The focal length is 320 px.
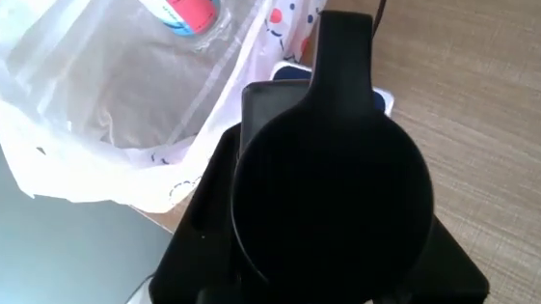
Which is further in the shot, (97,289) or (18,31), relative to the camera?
(97,289)

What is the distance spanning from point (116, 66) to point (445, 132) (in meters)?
0.349

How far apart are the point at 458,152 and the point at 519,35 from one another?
0.355 ft

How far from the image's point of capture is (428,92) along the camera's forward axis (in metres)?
0.269

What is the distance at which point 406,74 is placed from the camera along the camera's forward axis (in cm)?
27.7

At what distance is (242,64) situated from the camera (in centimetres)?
24.2

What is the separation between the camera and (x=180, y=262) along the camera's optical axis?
0.237ft

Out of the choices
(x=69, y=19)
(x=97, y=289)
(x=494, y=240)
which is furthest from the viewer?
(x=97, y=289)

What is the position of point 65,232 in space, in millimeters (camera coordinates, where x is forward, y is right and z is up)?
(1144, -759, -296)

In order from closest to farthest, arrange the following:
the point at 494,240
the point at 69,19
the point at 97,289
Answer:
the point at 494,240 < the point at 69,19 < the point at 97,289

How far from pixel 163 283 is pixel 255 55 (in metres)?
0.201

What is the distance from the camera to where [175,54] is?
0.342 m

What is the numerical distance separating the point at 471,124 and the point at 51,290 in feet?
4.612

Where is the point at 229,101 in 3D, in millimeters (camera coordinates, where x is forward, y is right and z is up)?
(244, -32, 39)

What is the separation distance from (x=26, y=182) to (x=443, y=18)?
390mm

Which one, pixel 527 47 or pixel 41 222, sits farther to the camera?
pixel 41 222

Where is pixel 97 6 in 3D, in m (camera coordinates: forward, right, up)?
(0.333, -0.186, 0.158)

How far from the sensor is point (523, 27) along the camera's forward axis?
255mm

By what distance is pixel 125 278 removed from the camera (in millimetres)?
1056

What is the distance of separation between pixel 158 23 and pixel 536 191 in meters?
0.386

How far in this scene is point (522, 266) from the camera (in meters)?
0.229

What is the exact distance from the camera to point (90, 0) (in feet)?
1.037

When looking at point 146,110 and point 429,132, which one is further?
point 146,110
